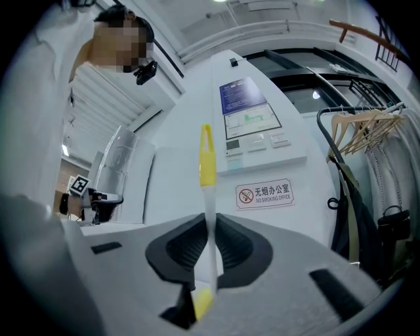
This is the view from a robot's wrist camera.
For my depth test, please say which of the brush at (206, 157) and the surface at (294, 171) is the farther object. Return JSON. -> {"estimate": "surface at (294, 171)"}
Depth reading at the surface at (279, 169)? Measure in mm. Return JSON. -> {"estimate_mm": 400}
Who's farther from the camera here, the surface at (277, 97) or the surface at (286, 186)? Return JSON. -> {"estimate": "surface at (277, 97)"}
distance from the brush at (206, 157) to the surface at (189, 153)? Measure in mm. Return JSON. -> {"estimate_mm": 592}
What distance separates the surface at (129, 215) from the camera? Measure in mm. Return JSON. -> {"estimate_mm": 533}
